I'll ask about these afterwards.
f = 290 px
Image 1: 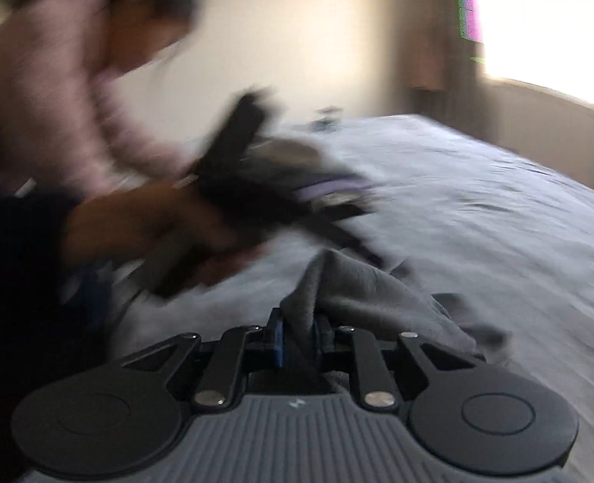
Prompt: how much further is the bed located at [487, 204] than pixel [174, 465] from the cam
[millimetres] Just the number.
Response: 519

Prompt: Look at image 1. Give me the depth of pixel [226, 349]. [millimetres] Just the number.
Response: 76

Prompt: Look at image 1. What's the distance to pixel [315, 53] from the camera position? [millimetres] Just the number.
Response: 1738

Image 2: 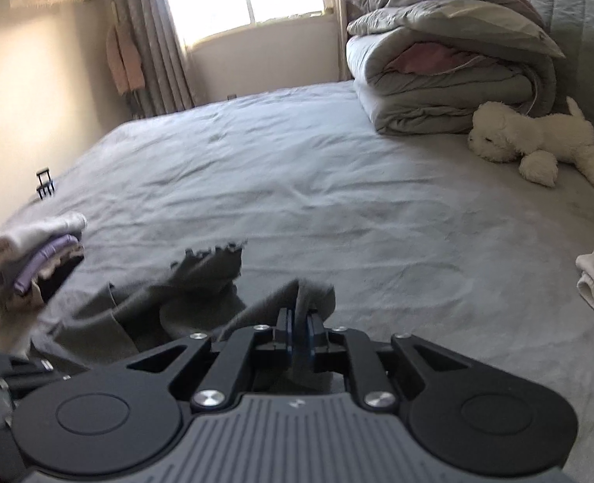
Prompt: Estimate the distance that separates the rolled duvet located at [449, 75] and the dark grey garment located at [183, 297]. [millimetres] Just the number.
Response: 623

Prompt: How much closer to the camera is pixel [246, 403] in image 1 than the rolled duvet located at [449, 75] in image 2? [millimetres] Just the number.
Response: 420

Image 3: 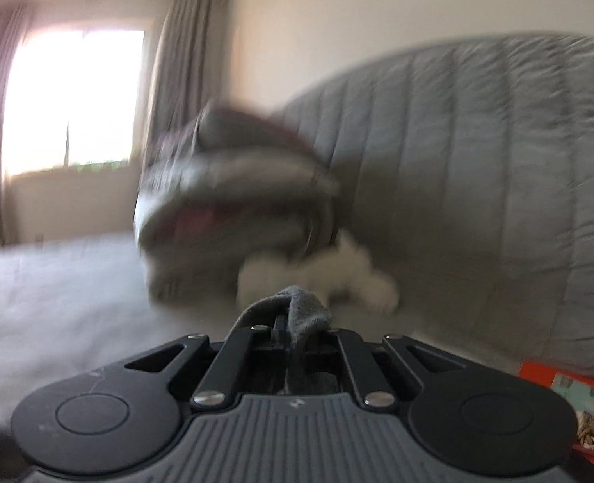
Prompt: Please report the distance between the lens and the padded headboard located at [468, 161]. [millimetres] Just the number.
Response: 479

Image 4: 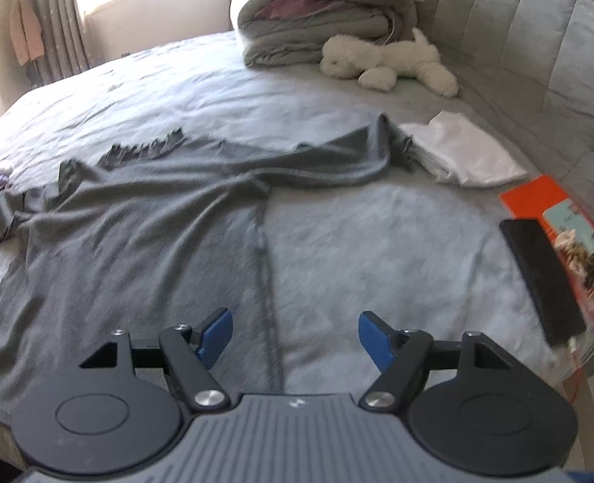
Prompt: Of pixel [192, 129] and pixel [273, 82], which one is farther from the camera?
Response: pixel [273, 82]

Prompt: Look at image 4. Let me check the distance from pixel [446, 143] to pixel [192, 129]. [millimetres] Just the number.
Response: 395

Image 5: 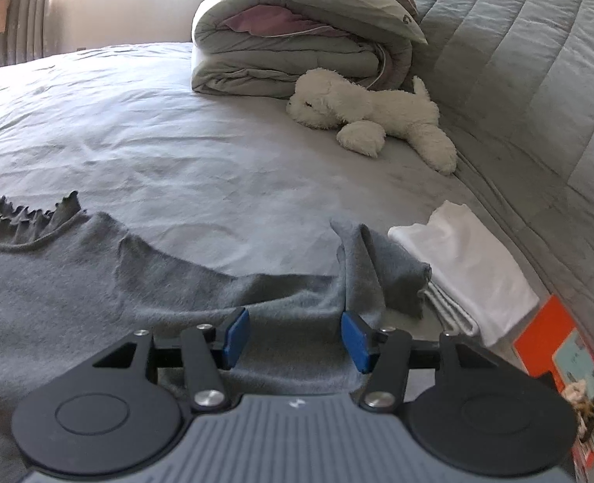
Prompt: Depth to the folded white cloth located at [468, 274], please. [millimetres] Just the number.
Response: 254

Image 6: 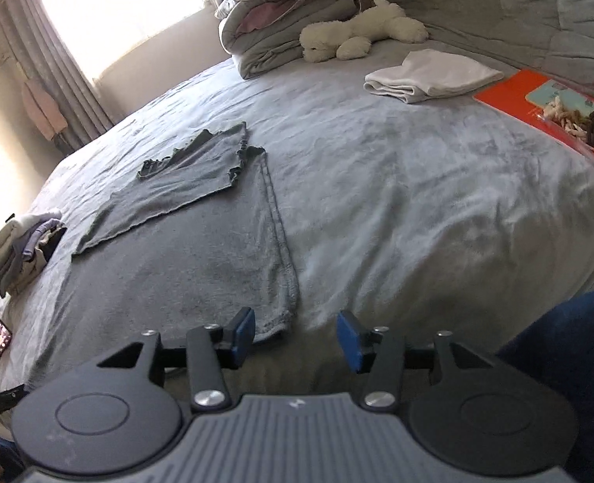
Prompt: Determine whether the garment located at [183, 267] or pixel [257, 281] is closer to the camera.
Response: pixel [257, 281]

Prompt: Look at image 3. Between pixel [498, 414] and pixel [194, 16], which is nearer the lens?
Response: pixel [498, 414]

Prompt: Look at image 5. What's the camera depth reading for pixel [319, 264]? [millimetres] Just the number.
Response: 251

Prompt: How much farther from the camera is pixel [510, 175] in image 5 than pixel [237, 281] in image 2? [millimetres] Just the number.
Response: 83

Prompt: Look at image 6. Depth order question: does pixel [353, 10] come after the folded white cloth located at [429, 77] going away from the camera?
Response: yes

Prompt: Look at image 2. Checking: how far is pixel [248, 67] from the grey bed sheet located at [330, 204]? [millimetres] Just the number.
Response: 2185

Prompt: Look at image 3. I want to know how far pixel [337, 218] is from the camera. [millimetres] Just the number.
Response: 810

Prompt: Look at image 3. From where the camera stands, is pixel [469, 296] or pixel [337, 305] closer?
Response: pixel [469, 296]

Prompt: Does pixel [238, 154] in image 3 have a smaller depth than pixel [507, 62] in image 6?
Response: no

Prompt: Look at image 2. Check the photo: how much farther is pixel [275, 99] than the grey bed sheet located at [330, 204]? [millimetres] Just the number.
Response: 713

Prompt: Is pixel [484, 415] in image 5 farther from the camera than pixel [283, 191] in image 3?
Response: no

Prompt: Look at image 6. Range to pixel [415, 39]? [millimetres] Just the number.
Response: 474

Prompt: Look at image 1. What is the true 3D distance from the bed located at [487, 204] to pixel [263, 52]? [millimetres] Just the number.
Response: 1648

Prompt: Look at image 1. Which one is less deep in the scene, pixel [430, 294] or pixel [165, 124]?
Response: pixel [430, 294]

